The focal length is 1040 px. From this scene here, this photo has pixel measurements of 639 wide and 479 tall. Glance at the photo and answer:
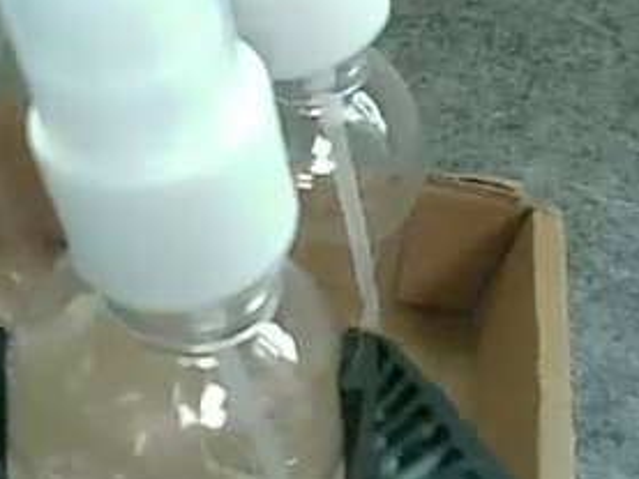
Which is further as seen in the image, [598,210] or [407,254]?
[598,210]

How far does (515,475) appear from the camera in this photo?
0.18 meters

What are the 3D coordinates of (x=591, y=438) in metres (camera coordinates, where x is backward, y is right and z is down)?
(-0.224, 0.054, 0.040)

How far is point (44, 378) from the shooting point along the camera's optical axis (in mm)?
109

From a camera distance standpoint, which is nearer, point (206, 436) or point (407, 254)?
point (206, 436)

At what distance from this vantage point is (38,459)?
11.1 centimetres

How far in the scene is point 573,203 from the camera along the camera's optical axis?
263 millimetres

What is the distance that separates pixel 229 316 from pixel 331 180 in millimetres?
52

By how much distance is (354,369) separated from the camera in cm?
11.2

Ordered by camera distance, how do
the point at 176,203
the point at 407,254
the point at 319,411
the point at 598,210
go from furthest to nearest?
the point at 598,210, the point at 407,254, the point at 319,411, the point at 176,203

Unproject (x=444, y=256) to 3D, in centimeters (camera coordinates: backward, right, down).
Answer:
(-22.1, 2.6, 0.3)

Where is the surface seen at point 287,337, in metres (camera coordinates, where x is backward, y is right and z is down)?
(-0.109, -0.003, 0.010)

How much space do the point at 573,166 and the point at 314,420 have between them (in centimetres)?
17.5

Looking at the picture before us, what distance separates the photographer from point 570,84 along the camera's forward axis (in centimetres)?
28.9

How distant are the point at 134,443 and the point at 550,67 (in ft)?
0.70

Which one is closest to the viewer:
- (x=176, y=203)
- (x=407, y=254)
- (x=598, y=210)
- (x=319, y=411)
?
(x=176, y=203)

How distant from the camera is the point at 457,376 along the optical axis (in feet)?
0.74

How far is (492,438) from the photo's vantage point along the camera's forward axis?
0.20m

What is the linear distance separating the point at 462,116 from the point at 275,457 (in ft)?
0.59

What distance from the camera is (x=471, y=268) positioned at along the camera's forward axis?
0.729 feet

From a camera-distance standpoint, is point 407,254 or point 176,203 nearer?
point 176,203
